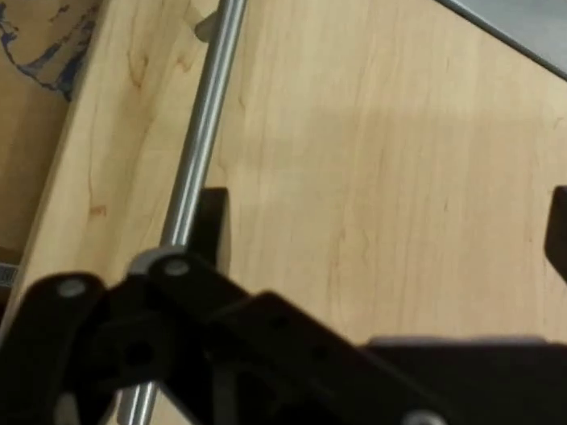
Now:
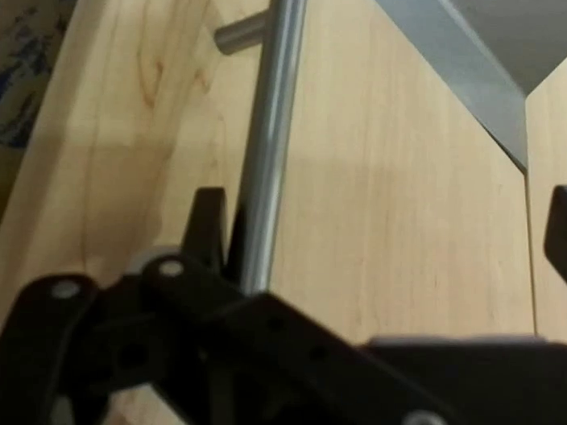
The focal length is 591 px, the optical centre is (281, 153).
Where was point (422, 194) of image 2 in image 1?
[455, 129]
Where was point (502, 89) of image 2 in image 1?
out of view
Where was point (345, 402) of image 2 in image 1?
on the gripper
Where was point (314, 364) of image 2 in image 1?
on the gripper
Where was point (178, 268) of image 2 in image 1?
on the gripper
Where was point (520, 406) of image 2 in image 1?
on the gripper
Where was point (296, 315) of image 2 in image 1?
on the gripper
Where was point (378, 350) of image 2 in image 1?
on the gripper
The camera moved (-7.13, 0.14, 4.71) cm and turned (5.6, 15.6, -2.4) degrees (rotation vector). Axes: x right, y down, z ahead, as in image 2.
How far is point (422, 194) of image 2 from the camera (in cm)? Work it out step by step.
In image 1: (455, 129)
Lens distortion: small
With the camera's turn undone = (455, 129) rotated by (-5.6, -15.6, 2.4) degrees = (289, 191)
Disparity in x = 289 - 422 = -133 px
Pixels from centre = 289 - 281 = 8 px
Depth = (focal length * move right - pixels from centre * move ahead) / disparity = (591 * (-7.13) - 8 * 4.71) / (-133) = (-4213.83 - 37.68) / (-133) = -4251.51 / (-133) = 32.0 cm
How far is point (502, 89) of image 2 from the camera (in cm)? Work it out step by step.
In image 1: out of view, so can't triangulate
Depth by eye ~ 44.8 cm
